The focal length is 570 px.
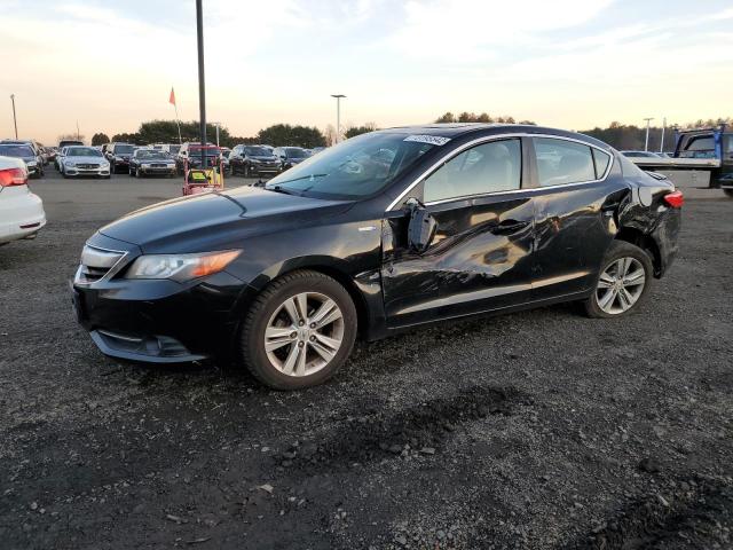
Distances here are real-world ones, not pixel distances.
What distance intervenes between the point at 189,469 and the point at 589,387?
237 centimetres

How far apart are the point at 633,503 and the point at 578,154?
115 inches

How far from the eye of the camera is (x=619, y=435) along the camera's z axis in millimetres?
2934

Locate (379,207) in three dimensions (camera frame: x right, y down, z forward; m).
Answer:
(0.08, -0.41, 3.50)

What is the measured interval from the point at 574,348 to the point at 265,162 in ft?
82.9

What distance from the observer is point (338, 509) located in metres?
2.33

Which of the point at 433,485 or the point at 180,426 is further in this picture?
the point at 180,426

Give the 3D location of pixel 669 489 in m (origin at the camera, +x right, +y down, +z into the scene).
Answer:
(1.33, 0.94, 2.49)

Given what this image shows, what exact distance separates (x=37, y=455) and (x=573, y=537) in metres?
2.40

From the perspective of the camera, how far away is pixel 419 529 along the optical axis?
221cm

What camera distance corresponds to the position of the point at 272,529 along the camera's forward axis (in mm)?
2207

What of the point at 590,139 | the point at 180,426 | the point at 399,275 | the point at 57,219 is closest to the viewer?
the point at 180,426

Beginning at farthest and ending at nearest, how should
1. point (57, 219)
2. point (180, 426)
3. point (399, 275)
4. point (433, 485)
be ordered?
point (57, 219) → point (399, 275) → point (180, 426) → point (433, 485)

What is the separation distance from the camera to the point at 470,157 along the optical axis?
12.8ft

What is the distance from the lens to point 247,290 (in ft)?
10.2

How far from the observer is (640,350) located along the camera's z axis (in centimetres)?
416

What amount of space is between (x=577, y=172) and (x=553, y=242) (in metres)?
0.67

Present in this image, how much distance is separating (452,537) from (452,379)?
1.47 metres

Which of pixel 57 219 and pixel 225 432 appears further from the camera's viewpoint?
pixel 57 219

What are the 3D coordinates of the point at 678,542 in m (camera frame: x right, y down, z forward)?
(1.19, 1.02, 2.17)

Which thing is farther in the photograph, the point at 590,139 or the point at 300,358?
the point at 590,139

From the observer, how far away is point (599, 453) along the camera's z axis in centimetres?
277

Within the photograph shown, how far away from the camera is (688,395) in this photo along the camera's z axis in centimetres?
342
